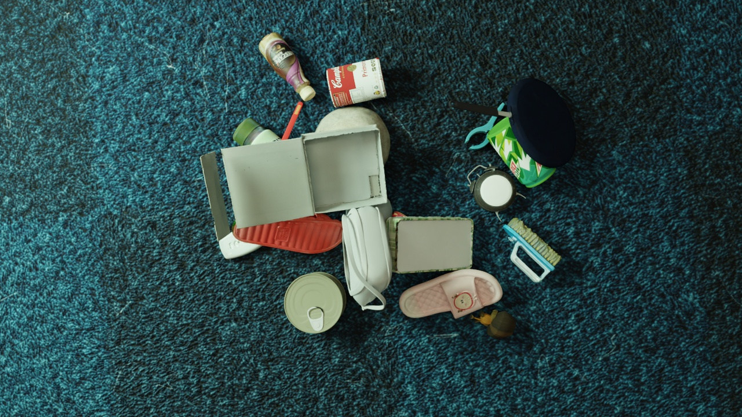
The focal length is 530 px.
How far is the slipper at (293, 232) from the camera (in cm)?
116.8
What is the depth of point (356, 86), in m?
1.131
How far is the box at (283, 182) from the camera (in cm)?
107.9
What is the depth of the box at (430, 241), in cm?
111.2
